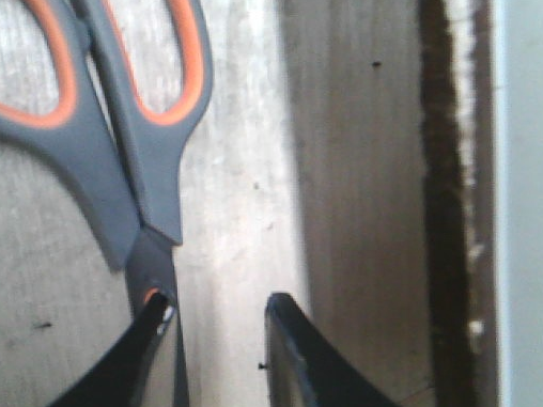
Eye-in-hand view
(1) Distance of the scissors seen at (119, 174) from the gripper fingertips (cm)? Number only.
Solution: 6.4
